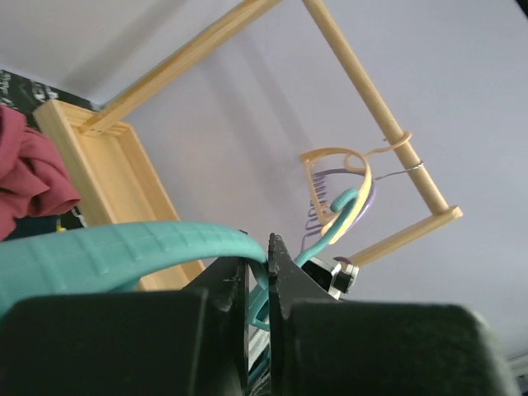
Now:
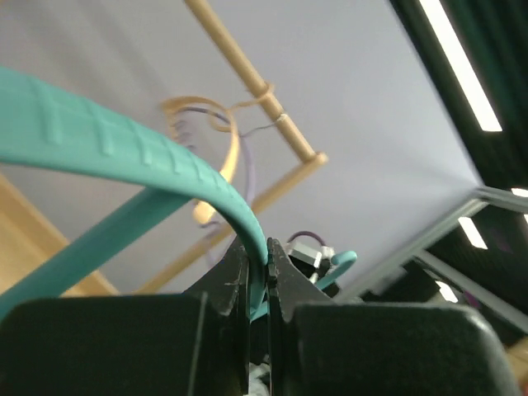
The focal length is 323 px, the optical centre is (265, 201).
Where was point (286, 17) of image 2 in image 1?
[431, 76]
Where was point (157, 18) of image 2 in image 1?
[308, 74]
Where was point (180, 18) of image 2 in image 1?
[328, 74]
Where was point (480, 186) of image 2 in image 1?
out of view
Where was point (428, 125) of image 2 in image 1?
out of view
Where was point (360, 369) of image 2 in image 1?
on the gripper
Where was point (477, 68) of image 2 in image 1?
out of view
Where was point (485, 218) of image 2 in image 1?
out of view
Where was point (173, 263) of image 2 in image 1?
hidden
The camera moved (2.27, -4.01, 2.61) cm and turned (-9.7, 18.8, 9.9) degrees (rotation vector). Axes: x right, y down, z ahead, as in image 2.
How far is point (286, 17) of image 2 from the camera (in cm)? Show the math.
In image 1: (431, 76)
Lens distortion: small
Corrected for the turn = (431, 76) rotated by (9.7, -18.8, -9.9) degrees = (294, 6)
Parallax in y = 6 - 17 = -11 px
Pixels from centre = 6 - 201 = -195 px
Depth = (focal length * move down - pixels from centre * move ahead) / parallax = (323 * (-4.01) - (-195) * 2.61) / (-11) = (-1295.23 - (-508.95)) / (-11) = -786.28 / (-11) = 71.5 cm
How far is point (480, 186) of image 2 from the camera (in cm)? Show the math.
In image 1: out of view, so can't triangulate
Estimated depth ≈ 86.4 cm
